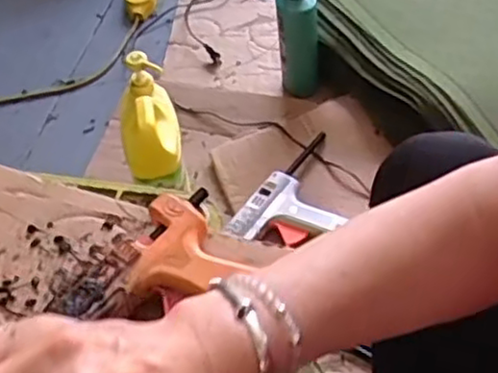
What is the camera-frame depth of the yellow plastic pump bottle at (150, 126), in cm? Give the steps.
Edge pixels: (140, 50), (157, 184)
True size across the line of sight ≈ 18.1 cm
Apparent size = √((157 - 140)² + (184 - 50)²) = 135 px
Focal length ≈ 680 px
Depth = focal length · true size / apparent size = 680 · 18.1 / 135 = 91.2 cm
